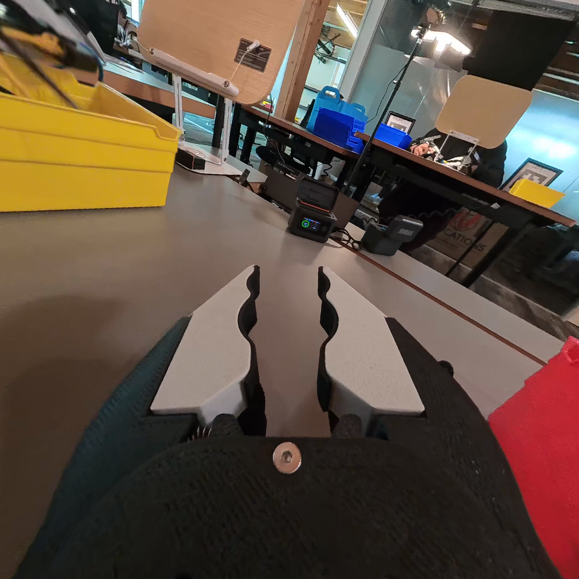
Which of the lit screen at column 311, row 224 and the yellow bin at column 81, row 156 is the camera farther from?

the lit screen

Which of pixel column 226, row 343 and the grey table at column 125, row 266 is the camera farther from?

the grey table at column 125, row 266

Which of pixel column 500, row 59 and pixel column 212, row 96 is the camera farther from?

pixel column 212, row 96

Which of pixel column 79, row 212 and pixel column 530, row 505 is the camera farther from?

pixel column 79, row 212

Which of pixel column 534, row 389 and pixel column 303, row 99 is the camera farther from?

pixel column 303, row 99

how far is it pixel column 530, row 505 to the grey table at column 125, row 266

36.4 cm

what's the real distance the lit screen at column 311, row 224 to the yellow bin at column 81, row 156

30.7 cm

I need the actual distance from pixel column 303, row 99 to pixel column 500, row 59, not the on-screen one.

347.7 cm

